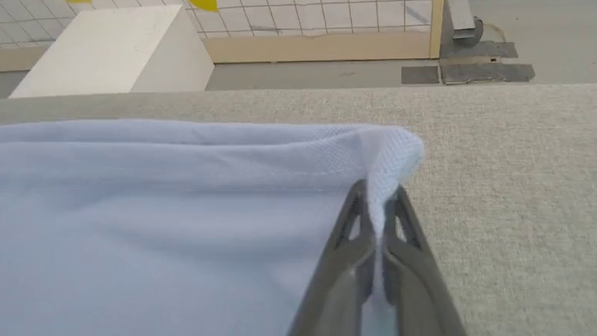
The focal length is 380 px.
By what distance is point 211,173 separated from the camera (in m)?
0.183

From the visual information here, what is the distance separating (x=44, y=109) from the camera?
288 mm

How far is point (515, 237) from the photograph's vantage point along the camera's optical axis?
0.456ft

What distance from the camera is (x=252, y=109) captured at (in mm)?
238

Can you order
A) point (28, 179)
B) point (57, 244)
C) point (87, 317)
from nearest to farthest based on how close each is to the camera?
point (87, 317) < point (57, 244) < point (28, 179)

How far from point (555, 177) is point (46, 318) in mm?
222

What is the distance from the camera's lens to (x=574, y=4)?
2.450ft

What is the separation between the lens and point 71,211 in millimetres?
200

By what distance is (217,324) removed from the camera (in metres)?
0.150

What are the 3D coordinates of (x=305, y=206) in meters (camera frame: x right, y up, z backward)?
(0.004, -0.016, -0.162)

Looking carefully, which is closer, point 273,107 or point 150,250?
point 150,250

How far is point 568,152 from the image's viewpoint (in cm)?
16.0

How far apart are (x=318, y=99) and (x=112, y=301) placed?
143 millimetres

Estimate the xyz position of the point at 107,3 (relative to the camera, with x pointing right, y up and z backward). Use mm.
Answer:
(-362, 316, -777)

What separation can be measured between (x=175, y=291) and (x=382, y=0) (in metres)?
0.625

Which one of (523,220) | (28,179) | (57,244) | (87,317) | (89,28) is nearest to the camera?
(523,220)

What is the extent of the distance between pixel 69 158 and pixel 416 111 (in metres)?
0.178

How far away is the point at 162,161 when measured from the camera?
19.0cm

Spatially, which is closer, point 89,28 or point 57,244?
point 57,244

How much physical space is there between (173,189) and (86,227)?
42 millimetres

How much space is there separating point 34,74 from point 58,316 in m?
0.680

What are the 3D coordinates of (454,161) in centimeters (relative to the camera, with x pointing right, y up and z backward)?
(7.3, 0.3, -16.9)

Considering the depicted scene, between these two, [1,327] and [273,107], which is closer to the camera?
[1,327]
